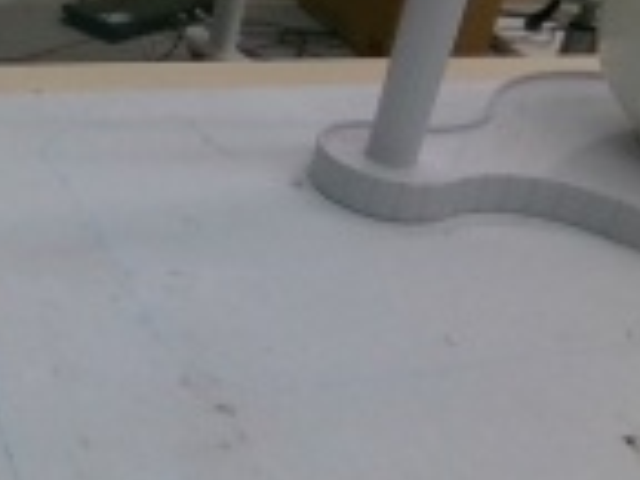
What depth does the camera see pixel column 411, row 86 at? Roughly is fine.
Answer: 37 centimeters
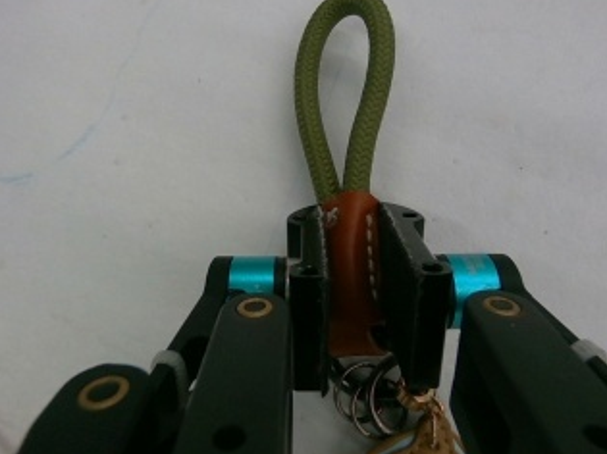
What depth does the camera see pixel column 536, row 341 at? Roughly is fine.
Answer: 6 centimeters
